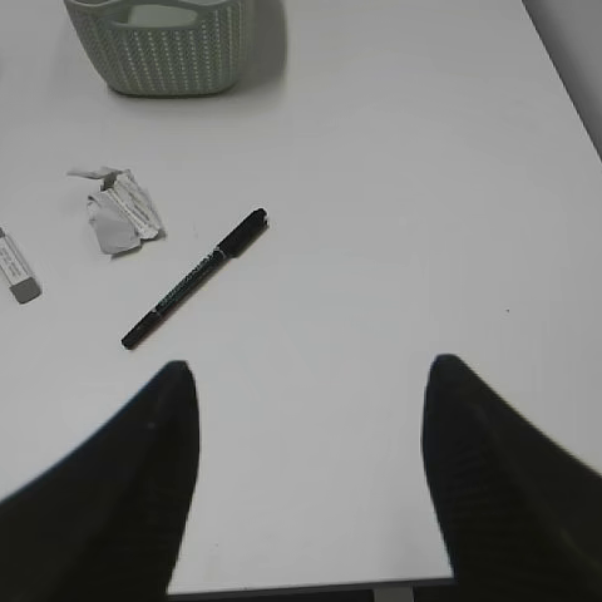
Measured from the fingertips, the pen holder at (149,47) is 0.438 meters away.
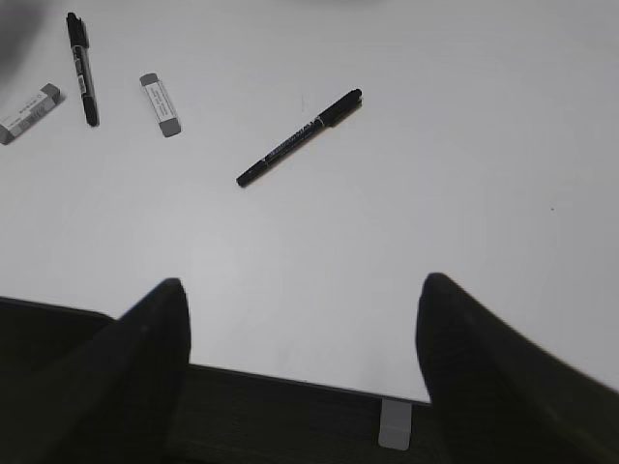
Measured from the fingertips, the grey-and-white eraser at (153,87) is 0.352 meters away.
